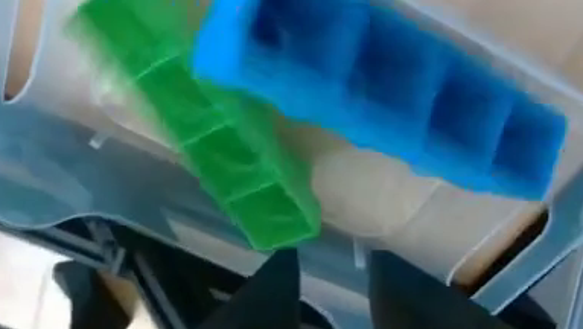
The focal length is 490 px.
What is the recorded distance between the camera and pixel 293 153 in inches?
9.78

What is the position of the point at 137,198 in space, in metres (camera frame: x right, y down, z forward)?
(-0.079, 0.018, 0.250)

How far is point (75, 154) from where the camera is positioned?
246 mm

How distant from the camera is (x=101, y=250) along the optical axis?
0.890ft

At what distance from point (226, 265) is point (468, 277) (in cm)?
14.3

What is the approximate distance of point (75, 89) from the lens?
240 millimetres

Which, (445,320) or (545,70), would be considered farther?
(545,70)

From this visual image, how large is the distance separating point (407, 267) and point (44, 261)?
0.928ft

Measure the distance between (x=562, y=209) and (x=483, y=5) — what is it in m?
0.119

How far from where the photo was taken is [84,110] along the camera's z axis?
247mm

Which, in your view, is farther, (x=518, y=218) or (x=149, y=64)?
(x=518, y=218)

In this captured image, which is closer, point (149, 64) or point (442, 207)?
point (149, 64)

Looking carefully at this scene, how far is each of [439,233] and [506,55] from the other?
0.104m

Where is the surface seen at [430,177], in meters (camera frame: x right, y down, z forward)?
(0.070, 0.007, 0.254)

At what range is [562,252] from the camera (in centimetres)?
25.1

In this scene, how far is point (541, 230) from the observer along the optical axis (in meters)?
0.268

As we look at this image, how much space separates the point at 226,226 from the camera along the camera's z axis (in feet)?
0.885
